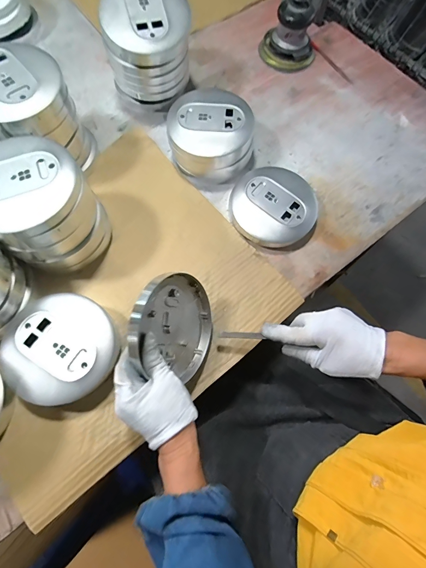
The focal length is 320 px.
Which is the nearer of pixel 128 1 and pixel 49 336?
pixel 49 336

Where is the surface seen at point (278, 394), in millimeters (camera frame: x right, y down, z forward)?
(101, 170, 488)

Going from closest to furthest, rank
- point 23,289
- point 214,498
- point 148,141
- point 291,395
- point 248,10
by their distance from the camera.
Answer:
point 214,498
point 23,289
point 291,395
point 148,141
point 248,10

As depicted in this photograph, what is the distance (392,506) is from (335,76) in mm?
718

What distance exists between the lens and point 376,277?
4.026 ft

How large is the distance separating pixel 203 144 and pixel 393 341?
1.223 ft

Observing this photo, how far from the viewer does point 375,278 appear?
4.016ft

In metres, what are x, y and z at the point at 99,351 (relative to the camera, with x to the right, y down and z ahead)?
(-0.141, 0.084, 0.393)

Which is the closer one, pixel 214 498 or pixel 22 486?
pixel 214 498

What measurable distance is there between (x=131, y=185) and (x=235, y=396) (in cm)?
38.8

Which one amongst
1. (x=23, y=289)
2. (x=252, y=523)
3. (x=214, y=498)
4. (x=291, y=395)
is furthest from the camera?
(x=291, y=395)

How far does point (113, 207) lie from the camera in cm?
50.6

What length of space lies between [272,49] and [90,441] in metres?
0.760

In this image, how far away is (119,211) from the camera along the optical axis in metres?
0.506

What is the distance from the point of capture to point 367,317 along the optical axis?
1.209m

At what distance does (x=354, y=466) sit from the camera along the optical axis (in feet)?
0.957

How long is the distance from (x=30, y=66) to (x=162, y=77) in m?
0.207

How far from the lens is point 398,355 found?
0.350 m

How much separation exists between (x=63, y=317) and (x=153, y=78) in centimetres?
42.2

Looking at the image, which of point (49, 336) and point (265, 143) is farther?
point (265, 143)

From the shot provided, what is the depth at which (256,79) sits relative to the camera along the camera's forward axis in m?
0.634

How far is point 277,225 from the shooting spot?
0.481 meters

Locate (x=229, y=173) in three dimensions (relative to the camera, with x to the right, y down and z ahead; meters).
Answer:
(0.027, -0.187, 0.534)
